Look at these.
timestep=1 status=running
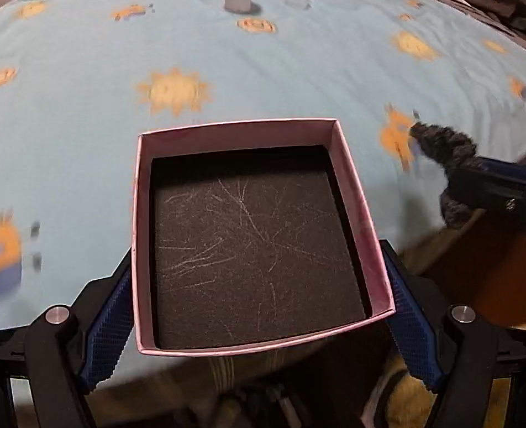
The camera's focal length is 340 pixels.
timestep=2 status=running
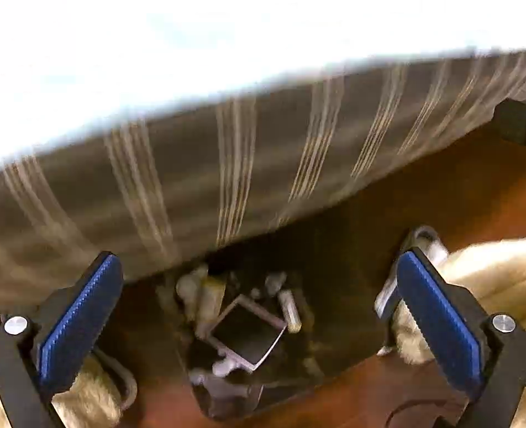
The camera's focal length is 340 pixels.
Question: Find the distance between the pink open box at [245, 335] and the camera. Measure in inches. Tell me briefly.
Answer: About 17.6 inches.

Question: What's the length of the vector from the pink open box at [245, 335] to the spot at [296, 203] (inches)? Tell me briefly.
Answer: ~11.9 inches

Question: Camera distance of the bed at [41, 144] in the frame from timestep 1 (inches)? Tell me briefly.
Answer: The depth is 7.6 inches.

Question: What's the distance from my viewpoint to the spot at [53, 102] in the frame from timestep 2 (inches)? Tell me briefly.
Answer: 3.2 inches or so.

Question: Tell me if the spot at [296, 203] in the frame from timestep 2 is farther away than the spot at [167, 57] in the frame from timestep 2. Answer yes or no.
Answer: Yes.

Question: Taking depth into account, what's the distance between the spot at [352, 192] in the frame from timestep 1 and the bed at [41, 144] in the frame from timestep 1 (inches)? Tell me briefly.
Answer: Looks like 8.0 inches.

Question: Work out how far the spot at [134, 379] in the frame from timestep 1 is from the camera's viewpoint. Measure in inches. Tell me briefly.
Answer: It's 6.4 inches away.

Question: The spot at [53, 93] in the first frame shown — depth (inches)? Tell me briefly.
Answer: Somewhere near 9.0 inches.

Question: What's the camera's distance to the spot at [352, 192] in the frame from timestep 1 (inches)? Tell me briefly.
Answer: Roughly 4.6 inches from the viewpoint.

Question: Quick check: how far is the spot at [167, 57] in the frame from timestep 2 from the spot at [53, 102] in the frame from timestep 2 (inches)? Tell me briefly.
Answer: I get 1.5 inches.

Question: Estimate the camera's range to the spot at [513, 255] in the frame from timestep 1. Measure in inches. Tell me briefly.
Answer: Looks like 30.8 inches.

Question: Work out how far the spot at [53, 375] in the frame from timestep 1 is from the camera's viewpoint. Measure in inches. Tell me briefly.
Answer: Estimated at 2.2 inches.

